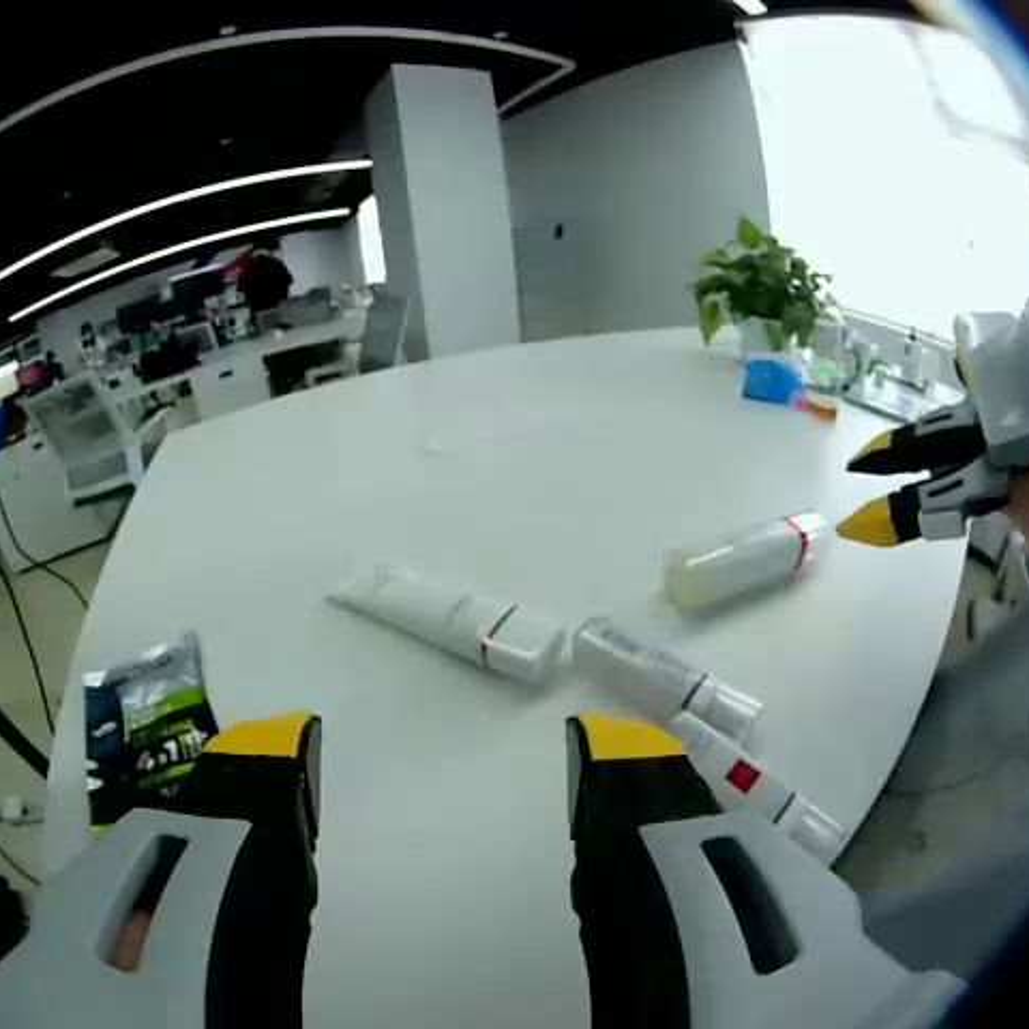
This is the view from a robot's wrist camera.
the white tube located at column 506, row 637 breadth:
3.9 cm.
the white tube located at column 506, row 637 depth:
25.8 cm.
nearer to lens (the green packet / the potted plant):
The green packet.
